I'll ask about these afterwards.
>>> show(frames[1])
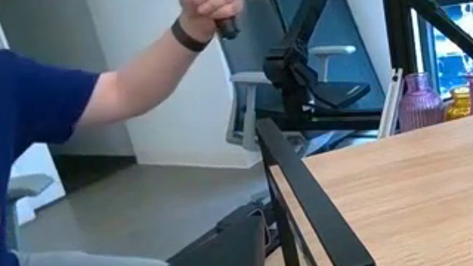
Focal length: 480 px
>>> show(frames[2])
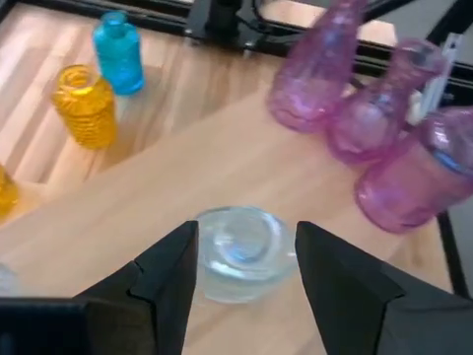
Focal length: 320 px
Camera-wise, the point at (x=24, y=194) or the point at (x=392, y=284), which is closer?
point at (x=392, y=284)

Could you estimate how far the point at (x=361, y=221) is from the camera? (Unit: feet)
0.9

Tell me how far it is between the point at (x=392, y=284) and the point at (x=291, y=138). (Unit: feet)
0.8

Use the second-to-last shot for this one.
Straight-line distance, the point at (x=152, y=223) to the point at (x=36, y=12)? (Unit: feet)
6.2

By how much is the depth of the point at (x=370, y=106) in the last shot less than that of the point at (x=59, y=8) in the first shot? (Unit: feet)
11.2

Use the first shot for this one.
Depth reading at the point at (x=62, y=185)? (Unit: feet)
13.4

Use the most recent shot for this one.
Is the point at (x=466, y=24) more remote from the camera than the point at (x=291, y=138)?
yes

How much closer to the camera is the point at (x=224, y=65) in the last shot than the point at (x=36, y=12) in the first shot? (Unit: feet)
10.6

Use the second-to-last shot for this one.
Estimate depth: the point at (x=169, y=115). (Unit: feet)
12.5

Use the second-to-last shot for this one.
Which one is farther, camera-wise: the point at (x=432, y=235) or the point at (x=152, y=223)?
point at (x=152, y=223)

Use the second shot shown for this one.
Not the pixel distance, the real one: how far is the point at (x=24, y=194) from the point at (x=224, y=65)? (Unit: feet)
1.2

